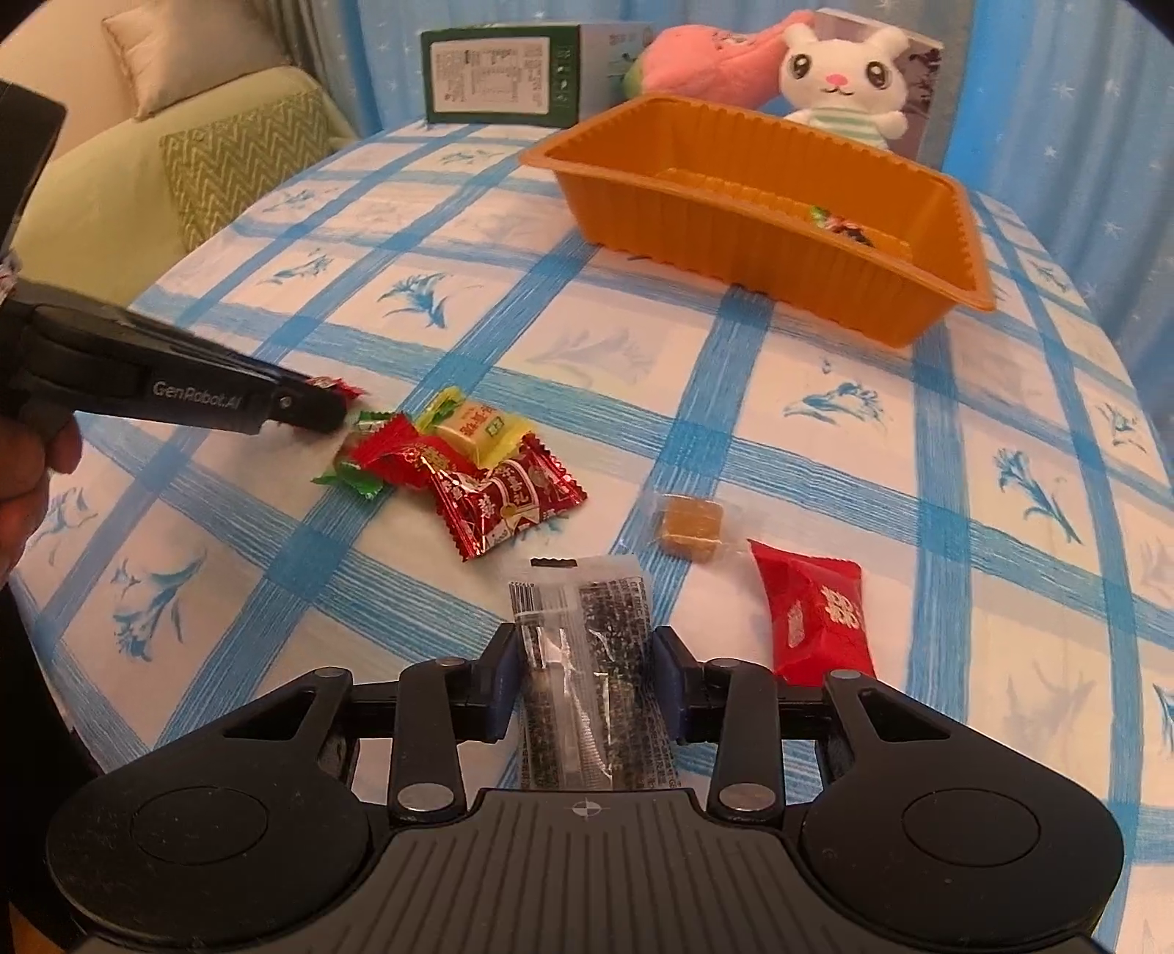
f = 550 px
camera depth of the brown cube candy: 0.19 m
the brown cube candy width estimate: 0.02 m
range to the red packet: 0.15 m
